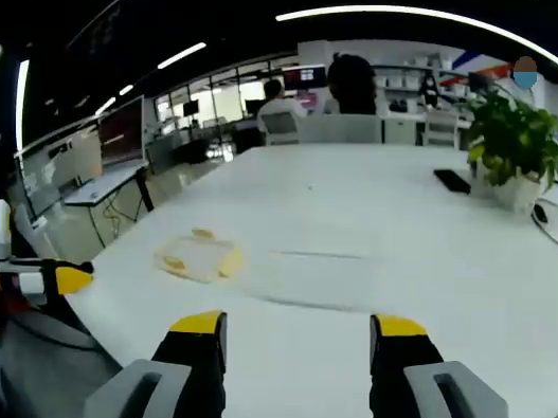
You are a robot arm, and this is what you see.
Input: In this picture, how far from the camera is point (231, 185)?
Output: From the lens, point (231, 185) is about 74.7 centimetres away.
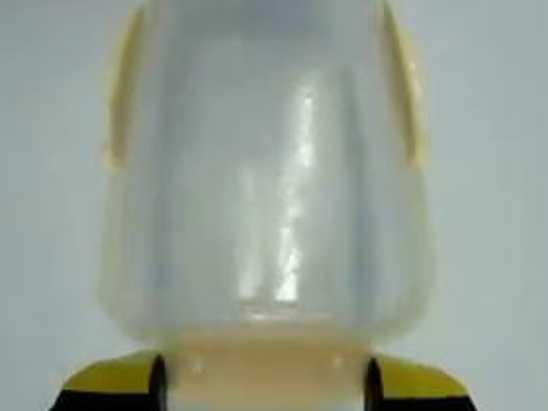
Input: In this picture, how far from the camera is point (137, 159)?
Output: From the lens, point (137, 159) is about 20.0 centimetres away.
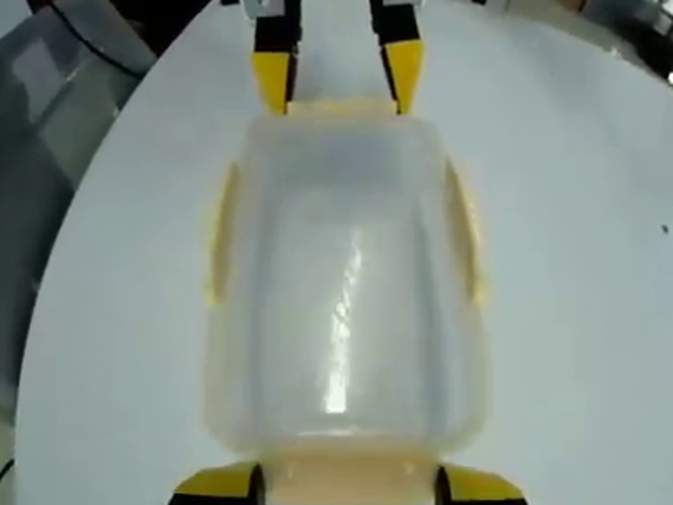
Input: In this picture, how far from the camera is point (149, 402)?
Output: From the lens, point (149, 402) is about 17.5 centimetres away.
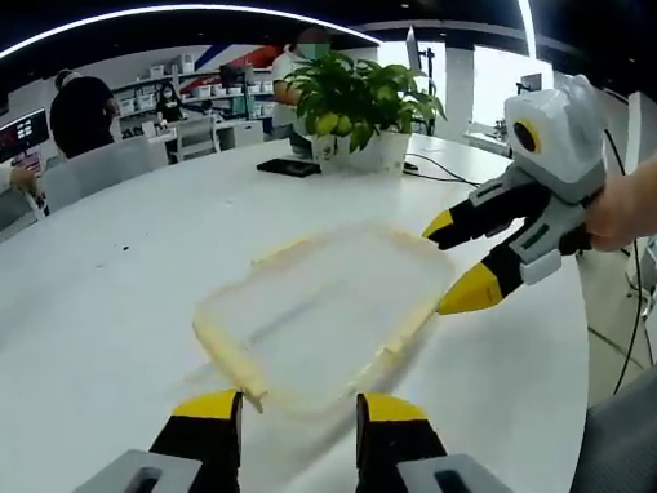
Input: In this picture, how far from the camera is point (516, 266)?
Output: From the lens, point (516, 266) is about 14.5 centimetres away.
